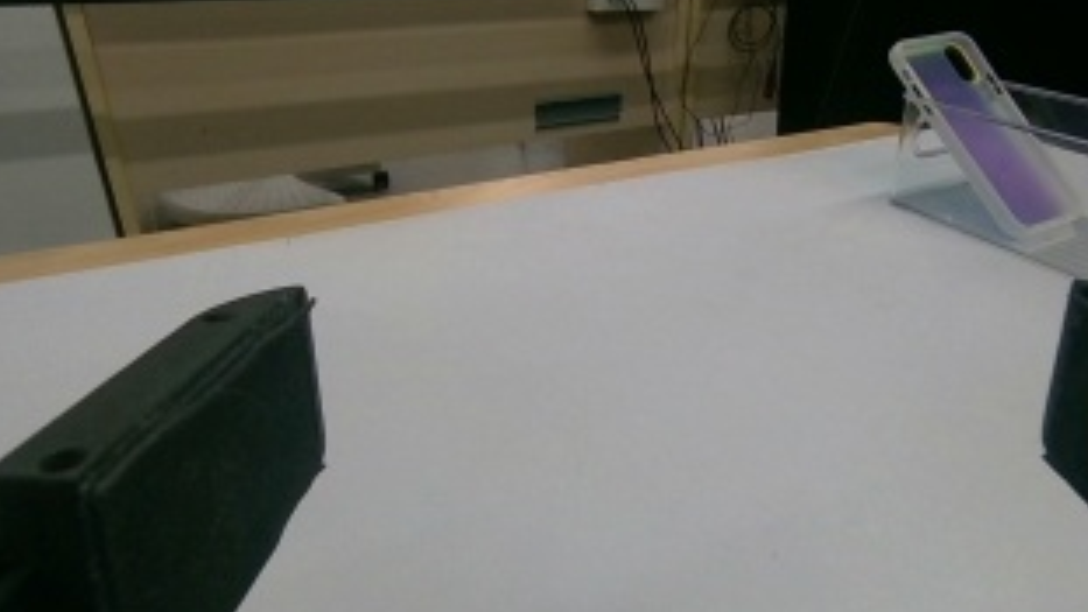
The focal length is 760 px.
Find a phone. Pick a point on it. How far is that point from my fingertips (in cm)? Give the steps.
Where the fingertips would meet: pixel (667, 315), depth ≈ 11.4 cm
Phone: pixel (953, 89), depth ≈ 48.2 cm
Ahead = object depth − fingertip depth = 48.2 − 11.4 = 36.8 cm
Right of the fingertips ≈ 21.3 cm
Down from the fingertips ≈ -12.0 cm
Total distance = √(ahead² + right² + down²) = √(36.8² + 21.3² + (-12.0)²) = 44.2 cm
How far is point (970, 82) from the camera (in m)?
0.496
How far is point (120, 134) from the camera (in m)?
1.263
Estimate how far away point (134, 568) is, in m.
0.059
